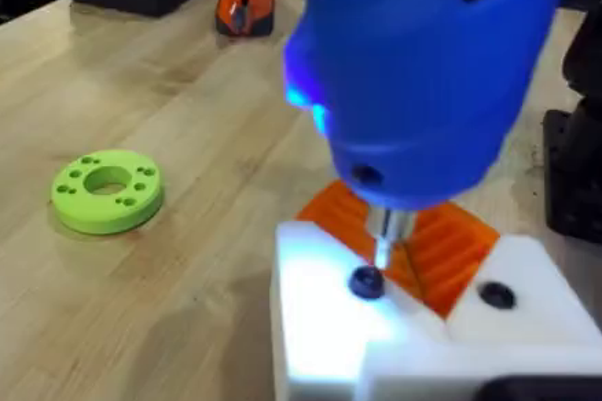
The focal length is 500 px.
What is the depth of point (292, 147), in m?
0.49
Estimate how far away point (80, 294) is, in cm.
34.3
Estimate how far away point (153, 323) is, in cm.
32.7
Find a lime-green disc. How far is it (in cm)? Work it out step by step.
Pixel: (107, 190)
Edges: (51, 192), (161, 192)
Apparent size = 161 - 51 = 110 px
True size ≈ 8.7 cm
Depth = focal length · true size / apparent size = 500 · 8.7 / 110 = 39.5 cm
